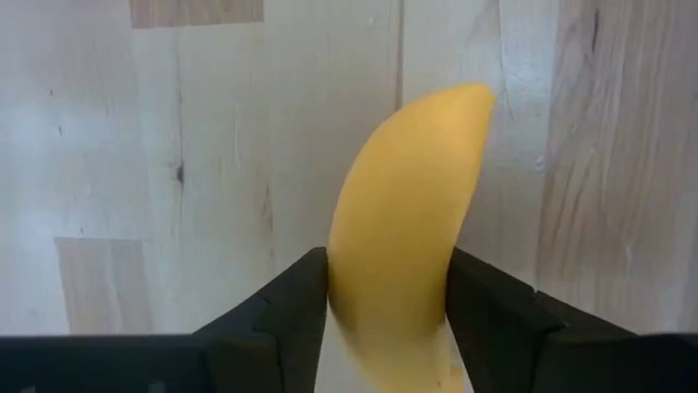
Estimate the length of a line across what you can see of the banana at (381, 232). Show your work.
Actual size ≈ 3.2 cm
Endpoints: (332, 227), (455, 240)
Size in pixels = sqrt((455 - 332)^2 + (240 - 227)^2) = 124 px
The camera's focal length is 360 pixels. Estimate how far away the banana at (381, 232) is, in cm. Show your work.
Distance from the camera = focal length * actual size / size in pixels = 360 * 3.2 / 124 = 9.3 cm
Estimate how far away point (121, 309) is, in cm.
13.9
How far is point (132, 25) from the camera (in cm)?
11.8
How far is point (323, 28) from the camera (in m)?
0.109
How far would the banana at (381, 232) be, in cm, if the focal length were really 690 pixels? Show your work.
Distance from the camera = focal length * actual size / size in pixels = 690 * 3.2 / 124 = 17.8 cm
